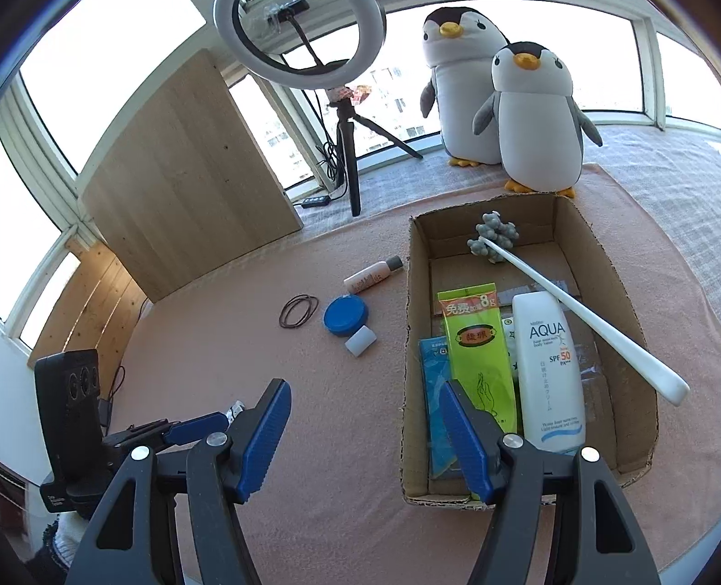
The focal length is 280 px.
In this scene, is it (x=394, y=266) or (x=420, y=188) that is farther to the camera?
(x=420, y=188)

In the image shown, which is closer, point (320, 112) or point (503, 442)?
point (503, 442)

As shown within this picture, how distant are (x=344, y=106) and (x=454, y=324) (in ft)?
1.260

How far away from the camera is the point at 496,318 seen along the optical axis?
18.6cm

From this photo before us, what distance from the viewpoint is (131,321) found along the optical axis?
64.8 centimetres

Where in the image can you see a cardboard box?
(622, 298)

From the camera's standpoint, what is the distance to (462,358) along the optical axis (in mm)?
185

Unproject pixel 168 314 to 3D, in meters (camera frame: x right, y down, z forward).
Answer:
(-0.467, 0.046, 0.571)

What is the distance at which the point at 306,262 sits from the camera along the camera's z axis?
0.428 meters

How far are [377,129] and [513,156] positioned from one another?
24.3 cm

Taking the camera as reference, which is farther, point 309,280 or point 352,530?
point 309,280

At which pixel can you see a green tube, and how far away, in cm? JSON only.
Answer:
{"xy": [479, 354], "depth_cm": 18.0}

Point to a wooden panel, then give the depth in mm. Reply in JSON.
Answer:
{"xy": [179, 186], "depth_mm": 454}

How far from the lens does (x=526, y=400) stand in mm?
150

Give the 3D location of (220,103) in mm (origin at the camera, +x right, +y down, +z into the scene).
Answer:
(-236, -325, 357)

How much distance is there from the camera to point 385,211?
0.423m

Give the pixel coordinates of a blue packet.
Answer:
(433, 386)

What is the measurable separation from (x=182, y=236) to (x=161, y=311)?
0.732ft

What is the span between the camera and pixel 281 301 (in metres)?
0.394

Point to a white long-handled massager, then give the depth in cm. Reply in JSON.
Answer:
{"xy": [580, 310], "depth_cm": 15.2}

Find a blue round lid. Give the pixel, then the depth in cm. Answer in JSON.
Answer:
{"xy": [344, 316], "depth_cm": 30.8}

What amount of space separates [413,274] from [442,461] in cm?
15.6

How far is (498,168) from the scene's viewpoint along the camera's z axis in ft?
1.289
